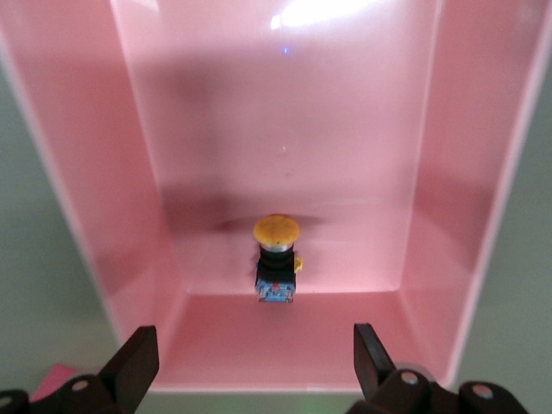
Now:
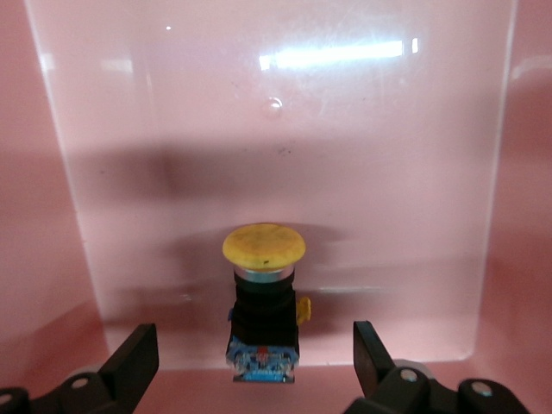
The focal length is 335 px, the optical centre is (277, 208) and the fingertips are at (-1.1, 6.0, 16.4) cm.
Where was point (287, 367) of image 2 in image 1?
[289, 294]
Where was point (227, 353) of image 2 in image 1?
[255, 286]
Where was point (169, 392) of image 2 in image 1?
[222, 306]
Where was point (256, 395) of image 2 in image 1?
[271, 309]
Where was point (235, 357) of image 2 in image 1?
[260, 289]
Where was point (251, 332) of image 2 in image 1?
[269, 276]
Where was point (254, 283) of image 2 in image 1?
[271, 252]
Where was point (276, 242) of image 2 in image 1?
[283, 230]
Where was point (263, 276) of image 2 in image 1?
[276, 249]
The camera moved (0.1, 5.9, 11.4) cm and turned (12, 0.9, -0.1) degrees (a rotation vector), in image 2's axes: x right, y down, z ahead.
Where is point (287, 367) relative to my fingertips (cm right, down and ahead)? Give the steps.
In image 1: (289, 294)
Lens distortion: small
With the camera's turn undone = (289, 294) rotated by (-12, -0.9, 0.1) degrees = (284, 374)
Parallax in y = 374 - 367 = 7 px, too small to triangulate
Depth by eye ≈ 15.9 cm
Right of the camera = (x - centre x) · depth / focal length = (287 - 277) · 15.9 / 335 = 0.5 cm
Down from the camera = (y - centre y) · depth / focal length = (367 - 208) · 15.9 / 335 = 7.5 cm
Offset = (right, down, depth) - fingertips = (0.5, 7.5, 15.9) - (-1.1, 6.0, 16.4) = (1.6, 1.5, -0.5) cm
Between the fingers? maybe
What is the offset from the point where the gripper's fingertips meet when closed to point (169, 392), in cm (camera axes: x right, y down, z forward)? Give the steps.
In image 1: (222, 306)
Lens distortion: small
With the camera's turn undone = (222, 306) rotated by (-12, -0.9, 0.1) degrees = (211, 389)
Parallax in x = 211 - 169 = 42 px
Pixels from centre = 211 - 277 = -66 px
Depth = (focal length · move right - pixels from centre · move ahead) / parallax = (335 · 0.1 - (-66) · 11.4) / 42 = (33.5 - (-752.4)) / 42 = 785.9 / 42 = 18.7 cm
Right of the camera = (x - centre x) · depth / focal length = (169 - 277) · 18.7 / 335 = -6.0 cm
Down from the camera = (y - centre y) · depth / focal length = (392 - 208) · 18.7 / 335 = 10.3 cm
Offset = (right, down, depth) - fingertips = (-6.0, 10.3, 18.7) - (-1.1, 6.0, 16.4) = (-4.9, 4.3, 2.3) cm
Between the fingers? no
